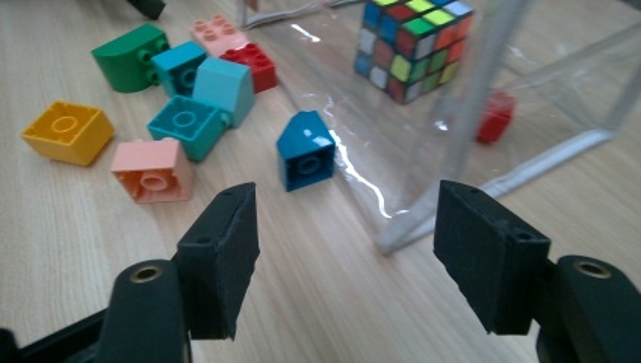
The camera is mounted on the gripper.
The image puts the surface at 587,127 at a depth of 24.4 cm.
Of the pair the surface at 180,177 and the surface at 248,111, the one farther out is the surface at 248,111.
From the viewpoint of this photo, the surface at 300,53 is 28.3 cm away.
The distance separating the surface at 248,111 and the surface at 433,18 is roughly 13.9 cm.
